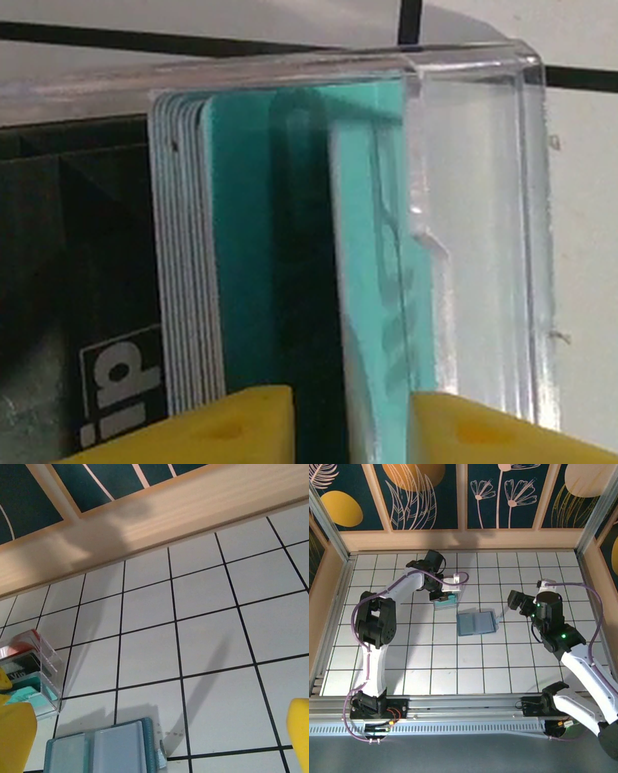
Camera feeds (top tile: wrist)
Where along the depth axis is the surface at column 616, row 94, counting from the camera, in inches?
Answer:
It's roughly 5.4 in from the lens.
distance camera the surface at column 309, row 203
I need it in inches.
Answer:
Its depth is about 4.2 in.
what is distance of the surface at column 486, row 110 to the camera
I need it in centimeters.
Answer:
Around 14.3 cm.
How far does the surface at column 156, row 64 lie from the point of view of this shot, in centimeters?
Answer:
Approximately 15.8 cm.
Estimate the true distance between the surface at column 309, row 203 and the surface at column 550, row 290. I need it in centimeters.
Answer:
Roughly 6.2 cm in a straight line.
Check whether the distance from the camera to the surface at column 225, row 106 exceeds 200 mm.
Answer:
No
